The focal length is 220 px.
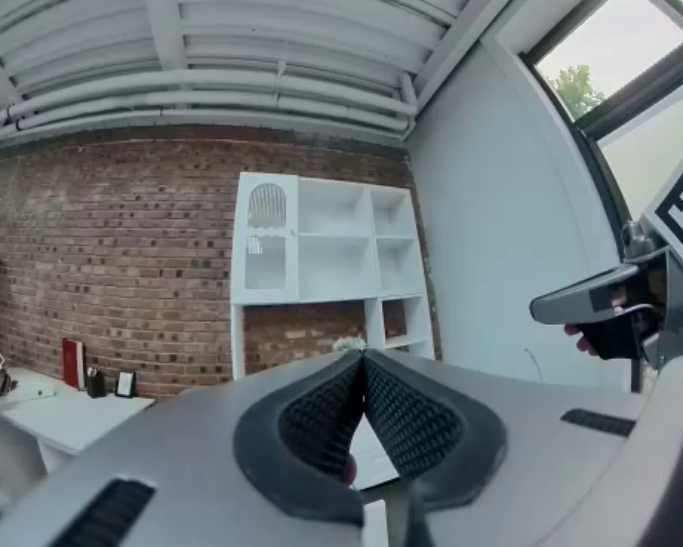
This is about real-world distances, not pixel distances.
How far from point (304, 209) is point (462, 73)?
152.5cm

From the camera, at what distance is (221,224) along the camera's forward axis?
123.8cm

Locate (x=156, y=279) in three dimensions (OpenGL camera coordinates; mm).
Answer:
(-1045, -62, -1084)

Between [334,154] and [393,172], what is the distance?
511 millimetres

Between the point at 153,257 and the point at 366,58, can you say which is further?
the point at 366,58

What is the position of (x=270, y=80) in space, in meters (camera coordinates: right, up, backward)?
(-0.441, 1.118, -1.009)

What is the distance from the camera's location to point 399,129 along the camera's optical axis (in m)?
1.463

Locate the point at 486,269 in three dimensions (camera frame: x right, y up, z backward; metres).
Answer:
(0.866, 0.008, -1.195)

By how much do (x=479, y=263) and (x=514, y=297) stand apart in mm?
303

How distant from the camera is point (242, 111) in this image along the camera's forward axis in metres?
1.211

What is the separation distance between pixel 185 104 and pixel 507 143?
2.076 meters

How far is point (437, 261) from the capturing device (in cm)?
157.5

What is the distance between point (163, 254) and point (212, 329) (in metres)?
0.519

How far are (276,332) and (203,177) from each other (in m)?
1.072

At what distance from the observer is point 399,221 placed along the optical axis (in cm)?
141.1

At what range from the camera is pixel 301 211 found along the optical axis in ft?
4.314

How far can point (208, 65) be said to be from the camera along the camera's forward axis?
3.513 feet

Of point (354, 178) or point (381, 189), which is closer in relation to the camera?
point (381, 189)

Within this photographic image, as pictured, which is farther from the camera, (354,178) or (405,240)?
(354,178)

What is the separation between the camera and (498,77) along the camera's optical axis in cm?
86.9

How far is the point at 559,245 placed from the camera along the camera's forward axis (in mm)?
788
